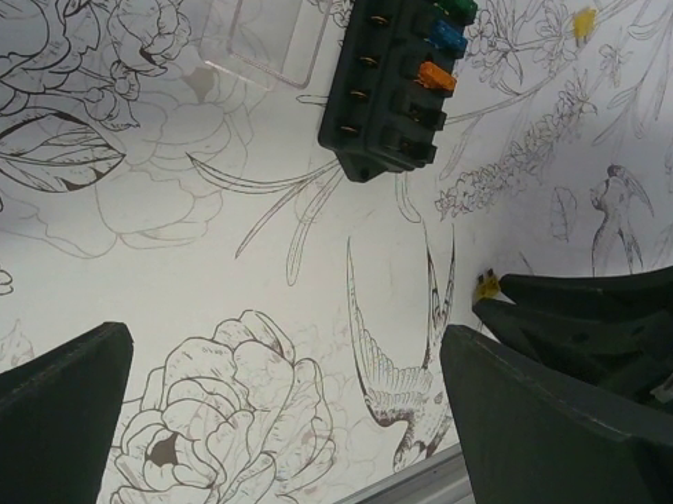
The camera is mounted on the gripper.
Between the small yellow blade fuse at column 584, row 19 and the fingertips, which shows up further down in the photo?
the fingertips
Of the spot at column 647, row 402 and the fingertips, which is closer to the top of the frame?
the fingertips
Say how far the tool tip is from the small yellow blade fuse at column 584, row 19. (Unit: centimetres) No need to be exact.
32 cm
